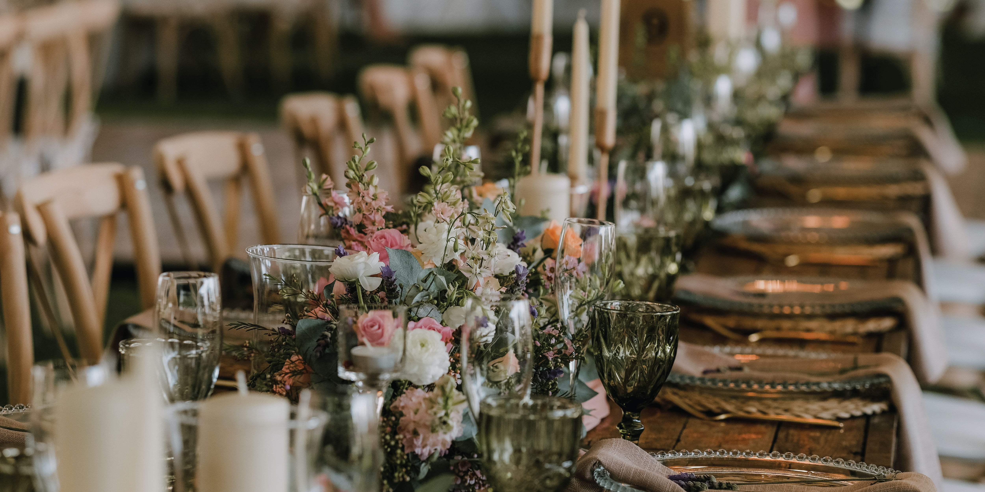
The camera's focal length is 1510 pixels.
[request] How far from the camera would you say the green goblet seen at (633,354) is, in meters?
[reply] Around 1.619 meters
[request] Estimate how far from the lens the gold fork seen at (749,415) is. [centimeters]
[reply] Around 184.2 centimeters
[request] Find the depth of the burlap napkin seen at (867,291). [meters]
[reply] Around 2.241 meters
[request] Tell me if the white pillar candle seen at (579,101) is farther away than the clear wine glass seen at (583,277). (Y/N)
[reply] Y
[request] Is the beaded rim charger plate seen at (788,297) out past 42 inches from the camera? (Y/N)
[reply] Y
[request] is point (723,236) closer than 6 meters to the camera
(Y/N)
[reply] Y
